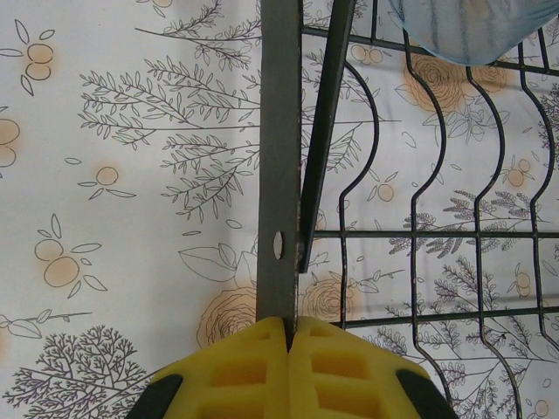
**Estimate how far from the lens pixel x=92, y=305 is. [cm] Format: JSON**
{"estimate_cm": 13.6}

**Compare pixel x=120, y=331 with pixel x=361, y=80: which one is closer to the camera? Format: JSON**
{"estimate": "pixel x=120, y=331"}

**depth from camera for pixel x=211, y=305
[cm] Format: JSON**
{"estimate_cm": 14.8}

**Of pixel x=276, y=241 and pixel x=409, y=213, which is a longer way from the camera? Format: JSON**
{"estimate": "pixel x=409, y=213"}

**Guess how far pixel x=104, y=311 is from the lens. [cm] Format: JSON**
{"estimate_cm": 13.7}

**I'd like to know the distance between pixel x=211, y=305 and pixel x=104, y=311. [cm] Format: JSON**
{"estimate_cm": 4.3}

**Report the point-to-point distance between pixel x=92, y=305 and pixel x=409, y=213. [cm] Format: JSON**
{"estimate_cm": 15.4}

